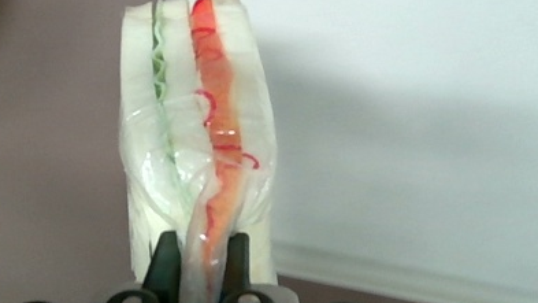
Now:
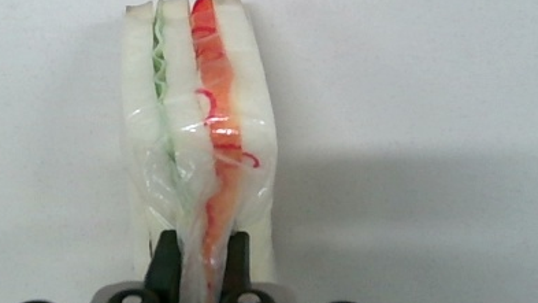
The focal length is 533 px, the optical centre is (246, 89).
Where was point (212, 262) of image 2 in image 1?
moved
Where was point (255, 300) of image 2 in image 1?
on the gripper
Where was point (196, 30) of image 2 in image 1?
moved
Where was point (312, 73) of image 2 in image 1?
[530, 35]
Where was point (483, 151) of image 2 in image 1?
out of view
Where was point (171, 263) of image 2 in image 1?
on the gripper
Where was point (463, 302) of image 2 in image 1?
out of view
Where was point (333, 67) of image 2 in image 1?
out of view
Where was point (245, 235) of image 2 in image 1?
on the gripper
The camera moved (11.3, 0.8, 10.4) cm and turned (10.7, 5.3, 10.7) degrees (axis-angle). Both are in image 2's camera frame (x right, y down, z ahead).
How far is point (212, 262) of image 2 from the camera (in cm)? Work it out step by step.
Match in image 1: it moved, so can't triangulate
Depth by eye: about 15.0 cm
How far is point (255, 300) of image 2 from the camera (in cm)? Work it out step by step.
Match in image 1: it moves with the camera, so can't triangulate
Depth by eye: about 11.7 cm
